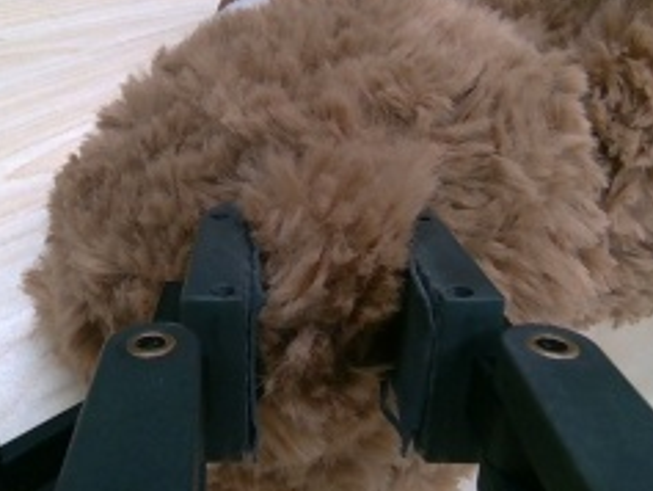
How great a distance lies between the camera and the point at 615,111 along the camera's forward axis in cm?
15.4

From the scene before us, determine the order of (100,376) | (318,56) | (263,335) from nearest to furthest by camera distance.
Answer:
1. (100,376)
2. (263,335)
3. (318,56)

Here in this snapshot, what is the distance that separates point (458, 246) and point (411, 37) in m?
0.05

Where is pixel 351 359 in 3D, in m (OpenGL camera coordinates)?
(0.004, -0.018, -0.095)

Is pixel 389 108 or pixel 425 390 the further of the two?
pixel 389 108

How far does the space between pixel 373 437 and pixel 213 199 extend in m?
0.05

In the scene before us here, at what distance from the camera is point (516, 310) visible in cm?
11.4

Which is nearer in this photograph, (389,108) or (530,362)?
(530,362)

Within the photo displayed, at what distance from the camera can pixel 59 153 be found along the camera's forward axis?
0.710ft

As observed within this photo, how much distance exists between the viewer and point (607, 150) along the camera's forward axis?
6.23 inches

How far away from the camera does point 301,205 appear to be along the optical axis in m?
0.10

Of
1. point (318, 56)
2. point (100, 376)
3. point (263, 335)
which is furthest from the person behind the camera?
point (318, 56)

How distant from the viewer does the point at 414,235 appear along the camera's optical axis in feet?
0.32

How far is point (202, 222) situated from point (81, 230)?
0.155ft

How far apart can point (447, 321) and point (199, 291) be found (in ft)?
0.11

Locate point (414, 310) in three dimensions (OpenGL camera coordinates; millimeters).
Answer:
(12, -9, -86)

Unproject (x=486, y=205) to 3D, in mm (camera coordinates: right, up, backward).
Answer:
(29, 7, -112)

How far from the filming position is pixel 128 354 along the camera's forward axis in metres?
0.07

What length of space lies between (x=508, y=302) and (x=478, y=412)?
0.120 ft

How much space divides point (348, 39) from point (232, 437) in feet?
0.27

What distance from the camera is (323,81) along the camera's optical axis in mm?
114

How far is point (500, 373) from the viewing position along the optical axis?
7.4cm
